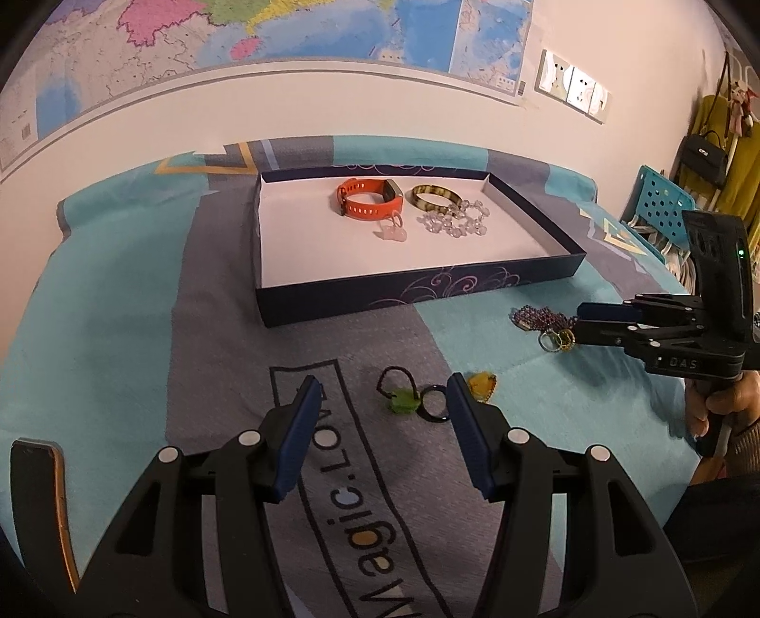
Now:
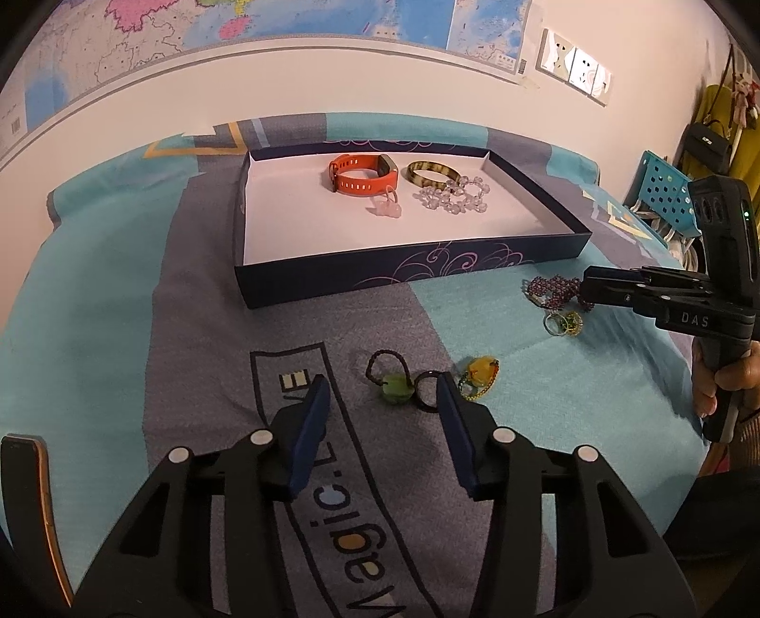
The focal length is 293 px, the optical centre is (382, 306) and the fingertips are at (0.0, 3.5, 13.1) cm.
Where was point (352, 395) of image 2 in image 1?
[364, 407]
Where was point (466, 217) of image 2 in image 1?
[467, 240]
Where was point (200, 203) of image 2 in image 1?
[214, 223]
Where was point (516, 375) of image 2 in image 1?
[513, 389]
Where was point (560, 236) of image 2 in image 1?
[556, 258]
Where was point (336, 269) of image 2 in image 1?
[347, 292]
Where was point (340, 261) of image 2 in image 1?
[351, 285]
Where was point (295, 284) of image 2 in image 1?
[310, 305]
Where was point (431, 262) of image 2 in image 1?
[434, 285]
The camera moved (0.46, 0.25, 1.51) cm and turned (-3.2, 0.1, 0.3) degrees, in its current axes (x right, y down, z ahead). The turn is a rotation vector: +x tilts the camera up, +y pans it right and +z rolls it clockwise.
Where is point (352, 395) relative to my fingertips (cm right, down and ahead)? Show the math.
Match in image 1: (364, 407)
Lens distortion: small
Corrected for the turn = (364, 407) rotated by (3.2, -0.1, -0.3) degrees = (364, 389)
Disparity in x = 364 - 352 = 12 px
Pixels from centre = 364 - 382 = -18 px
Depth = (focal length * move right - pixels from centre * move ahead) / disparity = (293 * 0.46 - (-18) * 1.51) / 12 = (134.78 - (-27.18)) / 12 = 161.96 / 12 = 13.5 cm
Right of the camera ~ -1.5 cm
Down from the camera ~ 4.3 cm
Offset = (right, down, depth) - fingertips = (-1.5, 4.3, 13.5) - (0.0, 3.5, 13.1) = (-1.5, 0.8, 0.4) cm
Is that point where the fingertips would close? yes
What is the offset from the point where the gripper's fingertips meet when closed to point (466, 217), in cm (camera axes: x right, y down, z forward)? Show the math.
Match in image 1: (467, 240)
Lens distortion: small
Corrected for the turn = (467, 240) rotated by (3.2, -0.1, -0.3) degrees = (467, 222)
Disparity in y = 222 - 217 = 5 px, too small to triangulate
Depth by eye ~ 25.1 cm
Right of the camera ~ 7.6 cm
Down from the camera ~ -8.2 cm
Offset = (right, down, depth) - fingertips = (7.6, -8.2, 25.1) - (0.0, 3.5, 13.1) = (7.6, -11.7, 12.0) cm
Is that point where the fingertips would close? no
